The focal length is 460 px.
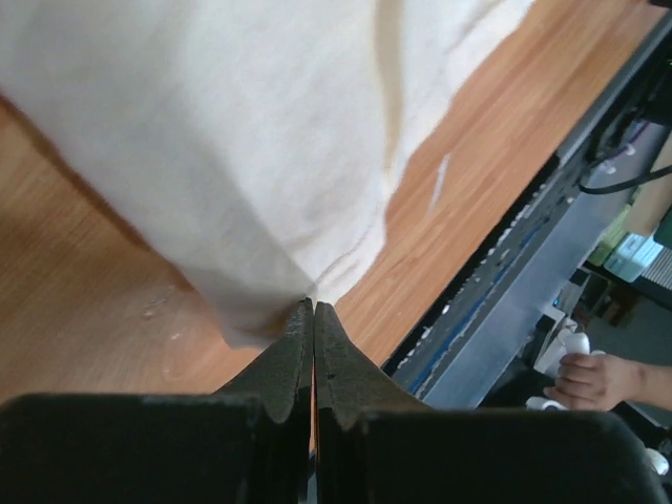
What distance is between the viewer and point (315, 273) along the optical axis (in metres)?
0.148

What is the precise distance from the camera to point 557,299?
2.789 feet

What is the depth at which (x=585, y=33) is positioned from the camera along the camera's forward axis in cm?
26.4

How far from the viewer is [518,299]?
0.538 meters

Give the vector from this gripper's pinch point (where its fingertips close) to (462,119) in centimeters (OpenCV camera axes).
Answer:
(6.3, -7.8, 5.5)

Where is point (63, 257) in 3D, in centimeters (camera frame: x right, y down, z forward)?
(-6.0, 0.1, 9.6)

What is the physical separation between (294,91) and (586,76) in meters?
0.270

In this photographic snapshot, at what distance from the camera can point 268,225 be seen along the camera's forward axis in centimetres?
12.8

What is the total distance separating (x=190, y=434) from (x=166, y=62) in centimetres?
7.7

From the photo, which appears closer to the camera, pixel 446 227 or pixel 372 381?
pixel 372 381

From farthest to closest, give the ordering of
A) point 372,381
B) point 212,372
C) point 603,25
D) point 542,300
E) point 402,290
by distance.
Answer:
1. point 542,300
2. point 603,25
3. point 402,290
4. point 212,372
5. point 372,381

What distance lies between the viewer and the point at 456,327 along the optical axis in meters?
0.394

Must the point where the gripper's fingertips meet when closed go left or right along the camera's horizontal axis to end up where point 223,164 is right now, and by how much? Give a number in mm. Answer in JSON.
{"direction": "left", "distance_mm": 20}

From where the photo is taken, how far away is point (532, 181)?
1.184 feet

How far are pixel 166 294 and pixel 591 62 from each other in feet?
1.000

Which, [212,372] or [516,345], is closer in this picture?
[212,372]

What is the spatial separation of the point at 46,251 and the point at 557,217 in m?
0.459

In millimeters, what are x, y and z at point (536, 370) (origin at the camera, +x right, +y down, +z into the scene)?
(388, 230, 894)

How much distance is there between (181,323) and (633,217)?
3.320 ft

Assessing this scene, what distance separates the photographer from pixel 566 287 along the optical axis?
0.849 meters

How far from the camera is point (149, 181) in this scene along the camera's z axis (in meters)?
0.099

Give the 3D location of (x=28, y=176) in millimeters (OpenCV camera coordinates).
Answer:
(-58, -14, 83)

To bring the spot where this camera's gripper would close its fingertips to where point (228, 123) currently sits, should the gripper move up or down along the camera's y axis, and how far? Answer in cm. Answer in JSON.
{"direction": "up", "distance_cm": 4.8}

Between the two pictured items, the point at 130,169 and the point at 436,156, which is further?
the point at 436,156

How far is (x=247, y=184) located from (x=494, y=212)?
231mm

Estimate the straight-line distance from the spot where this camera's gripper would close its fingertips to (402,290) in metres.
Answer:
0.117

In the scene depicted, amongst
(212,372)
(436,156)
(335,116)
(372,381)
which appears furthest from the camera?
(436,156)
